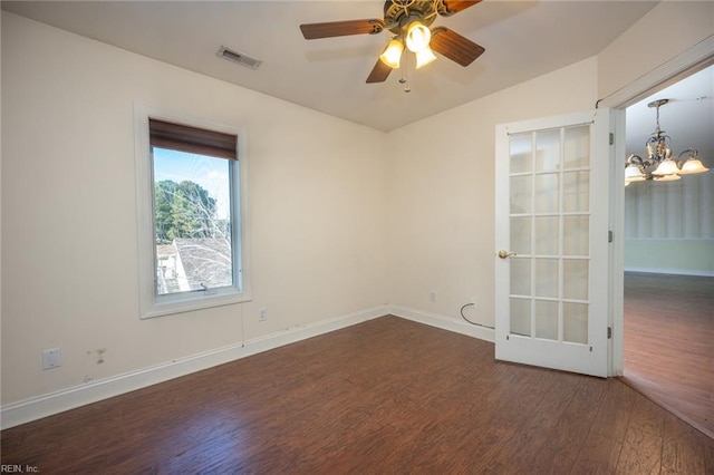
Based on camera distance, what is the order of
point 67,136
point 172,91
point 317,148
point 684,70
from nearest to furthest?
point 684,70, point 67,136, point 172,91, point 317,148

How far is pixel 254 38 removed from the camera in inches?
84.1

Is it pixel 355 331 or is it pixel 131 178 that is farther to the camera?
pixel 355 331

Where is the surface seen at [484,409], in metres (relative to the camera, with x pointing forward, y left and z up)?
(1.92, -0.86, -1.16)

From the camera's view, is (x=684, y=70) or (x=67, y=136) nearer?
(x=684, y=70)

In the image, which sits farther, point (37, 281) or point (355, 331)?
point (355, 331)

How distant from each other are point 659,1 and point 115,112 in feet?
12.5

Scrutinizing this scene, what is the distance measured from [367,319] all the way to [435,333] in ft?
3.13

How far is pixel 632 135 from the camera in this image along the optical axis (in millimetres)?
4727

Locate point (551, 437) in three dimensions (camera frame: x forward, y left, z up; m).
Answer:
(1.65, -1.13, -1.16)

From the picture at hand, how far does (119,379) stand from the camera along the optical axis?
7.16 ft

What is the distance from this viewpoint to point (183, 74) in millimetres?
2496

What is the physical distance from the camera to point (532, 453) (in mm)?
1538

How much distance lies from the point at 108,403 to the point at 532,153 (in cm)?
394

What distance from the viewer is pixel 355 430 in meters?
1.74

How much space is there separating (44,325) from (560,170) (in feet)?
13.4

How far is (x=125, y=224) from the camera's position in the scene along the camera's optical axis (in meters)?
2.23

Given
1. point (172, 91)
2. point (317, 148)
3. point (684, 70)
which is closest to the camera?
point (684, 70)

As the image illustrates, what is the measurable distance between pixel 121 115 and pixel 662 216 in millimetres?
11362

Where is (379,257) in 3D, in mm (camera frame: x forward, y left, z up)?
(4137, -331, -283)

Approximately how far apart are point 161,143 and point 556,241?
3.50 m

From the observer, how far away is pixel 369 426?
1780 mm

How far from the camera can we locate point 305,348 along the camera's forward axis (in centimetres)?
299
